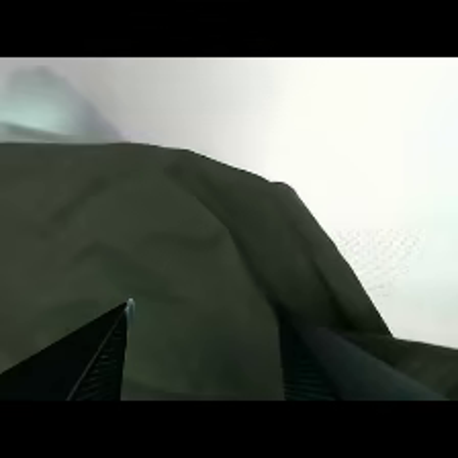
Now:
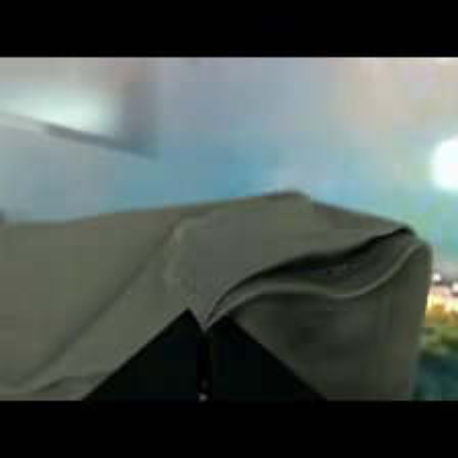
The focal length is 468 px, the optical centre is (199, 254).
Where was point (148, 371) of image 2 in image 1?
on the gripper
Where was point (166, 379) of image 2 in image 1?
on the gripper
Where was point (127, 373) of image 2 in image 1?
on the gripper
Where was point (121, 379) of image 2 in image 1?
on the gripper
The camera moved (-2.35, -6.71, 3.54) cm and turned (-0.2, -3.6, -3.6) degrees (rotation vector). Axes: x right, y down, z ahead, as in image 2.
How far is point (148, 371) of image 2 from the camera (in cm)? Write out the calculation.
Same point in image 1: it moves with the camera, so can't triangulate
Depth by eye ≈ 13.1 cm
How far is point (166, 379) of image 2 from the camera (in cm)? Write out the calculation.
Same point in image 1: it moves with the camera, so can't triangulate
Depth by eye ≈ 12.9 cm
